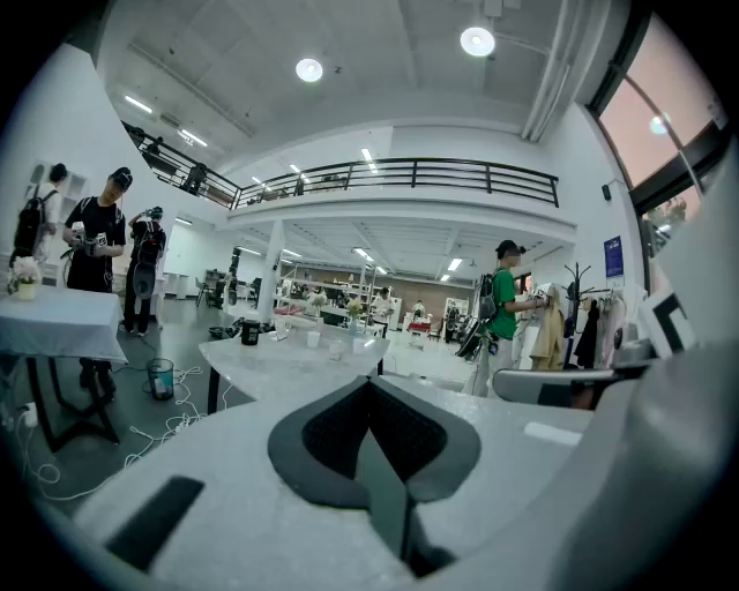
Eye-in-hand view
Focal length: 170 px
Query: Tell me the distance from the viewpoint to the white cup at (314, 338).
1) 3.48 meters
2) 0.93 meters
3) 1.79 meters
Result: 2
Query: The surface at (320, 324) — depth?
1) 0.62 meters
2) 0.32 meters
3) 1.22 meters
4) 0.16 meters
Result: 3
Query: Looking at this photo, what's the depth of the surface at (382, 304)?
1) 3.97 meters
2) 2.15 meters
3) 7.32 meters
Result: 1
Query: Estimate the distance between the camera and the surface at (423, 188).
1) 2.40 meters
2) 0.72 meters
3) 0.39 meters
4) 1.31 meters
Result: 1
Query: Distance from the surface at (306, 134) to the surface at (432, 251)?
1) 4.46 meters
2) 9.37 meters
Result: 1
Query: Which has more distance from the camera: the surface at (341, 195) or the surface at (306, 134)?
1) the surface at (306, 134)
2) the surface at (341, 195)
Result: 1
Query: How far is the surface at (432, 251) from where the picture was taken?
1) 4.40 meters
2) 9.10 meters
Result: 1
